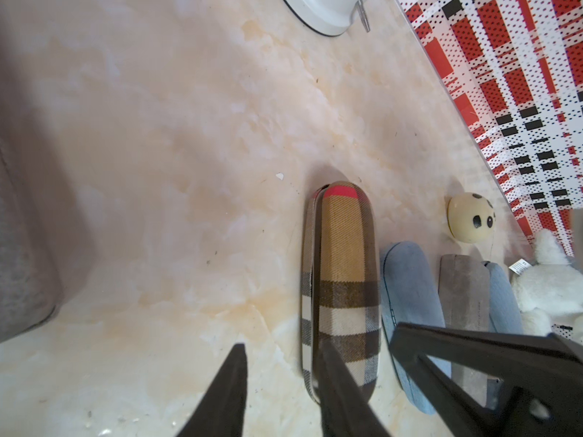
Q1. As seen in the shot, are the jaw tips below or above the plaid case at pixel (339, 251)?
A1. Below

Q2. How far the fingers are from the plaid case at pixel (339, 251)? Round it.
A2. Approx. 10 cm

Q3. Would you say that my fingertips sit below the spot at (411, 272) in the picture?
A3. Yes

